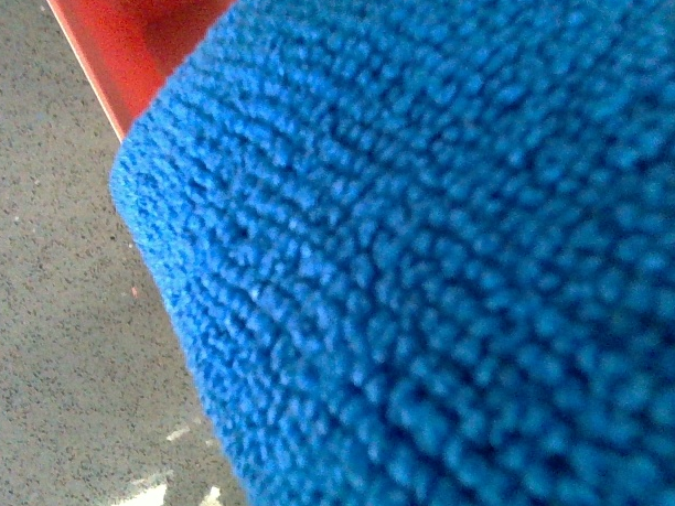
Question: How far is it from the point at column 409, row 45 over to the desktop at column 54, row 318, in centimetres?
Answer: 35.2cm

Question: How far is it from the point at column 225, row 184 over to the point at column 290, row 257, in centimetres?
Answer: 2.0cm

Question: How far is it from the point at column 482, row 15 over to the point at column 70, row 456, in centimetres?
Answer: 41.0cm

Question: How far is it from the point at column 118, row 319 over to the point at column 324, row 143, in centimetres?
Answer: 31.5cm

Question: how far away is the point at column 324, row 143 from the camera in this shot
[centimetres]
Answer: 6.7cm

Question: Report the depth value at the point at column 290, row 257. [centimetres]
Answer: 6.5cm

